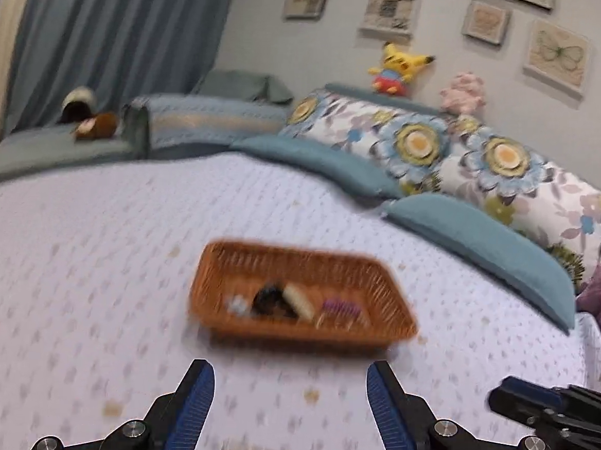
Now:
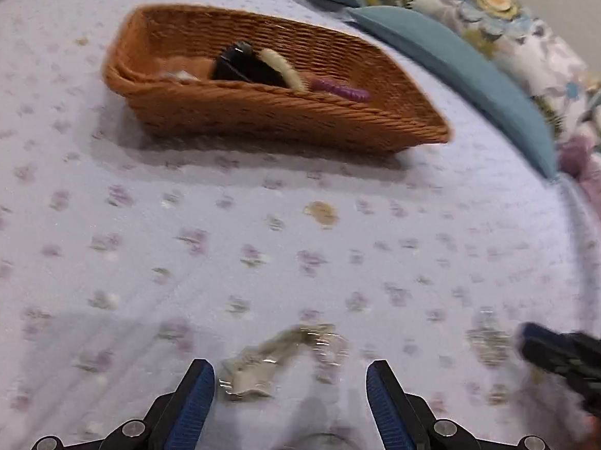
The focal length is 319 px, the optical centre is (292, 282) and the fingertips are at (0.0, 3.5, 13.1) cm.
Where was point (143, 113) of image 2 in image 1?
[212, 326]
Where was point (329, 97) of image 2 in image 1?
[328, 322]
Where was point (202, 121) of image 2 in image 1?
[247, 335]
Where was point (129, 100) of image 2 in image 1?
[204, 320]
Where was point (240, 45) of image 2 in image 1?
[272, 284]
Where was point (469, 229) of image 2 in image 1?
[447, 401]
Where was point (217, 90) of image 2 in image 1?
[251, 325]
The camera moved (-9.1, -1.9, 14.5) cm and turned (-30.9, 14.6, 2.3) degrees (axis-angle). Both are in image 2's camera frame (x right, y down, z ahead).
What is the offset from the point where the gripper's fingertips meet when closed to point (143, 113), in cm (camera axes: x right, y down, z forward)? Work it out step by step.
Match in image 1: (212, 326)
Lens distortion: too large to triangulate
Depth by eye ≈ 17.1 cm
Right of the camera ≈ -9.8 cm
Down from the camera ≈ -11.2 cm
From the fingertips = (right, down, depth) - fingertips = (-9.8, -11.2, 17.1) - (0.0, 3.5, 13.1) = (-9.8, -14.7, 4.0) cm
Between the fingers? no
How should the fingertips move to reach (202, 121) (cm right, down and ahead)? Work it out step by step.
Match in image 1: (247, 335)
Lens distortion: too large to triangulate
Depth by eye ≈ 19.1 cm
Right of the camera ≈ -6.2 cm
Down from the camera ≈ -11.0 cm
From the fingertips = (right, down, depth) - fingertips = (-6.2, -11.0, 19.1) - (0.0, 3.5, 13.1) = (-6.2, -14.5, 6.0) cm
Between the fingers? no
